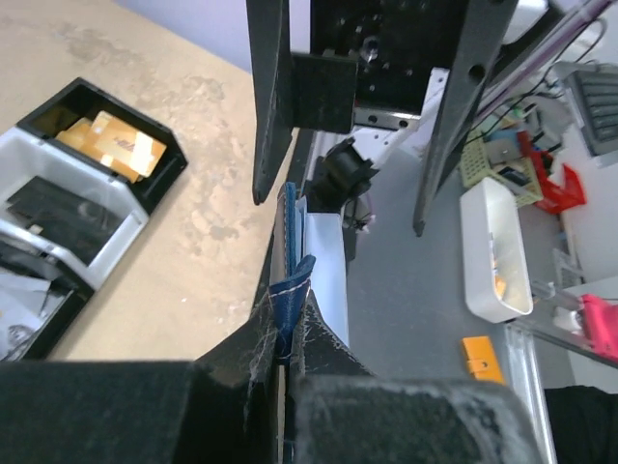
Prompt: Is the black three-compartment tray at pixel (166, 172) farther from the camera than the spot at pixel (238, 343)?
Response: yes

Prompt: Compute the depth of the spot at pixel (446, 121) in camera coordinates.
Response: The depth of the spot at pixel (446, 121) is 18.2 centimetres.

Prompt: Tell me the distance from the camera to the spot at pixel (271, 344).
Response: The camera depth at the spot at pixel (271, 344) is 9.0 centimetres.

